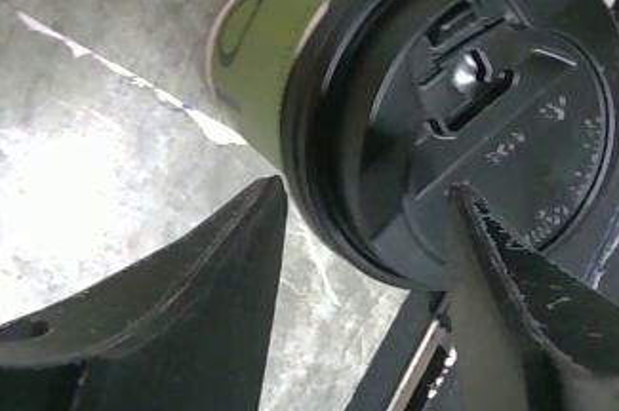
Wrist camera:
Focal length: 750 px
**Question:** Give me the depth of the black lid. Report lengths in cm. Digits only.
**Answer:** 15.5

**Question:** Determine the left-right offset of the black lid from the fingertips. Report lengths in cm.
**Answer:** right: 2.0

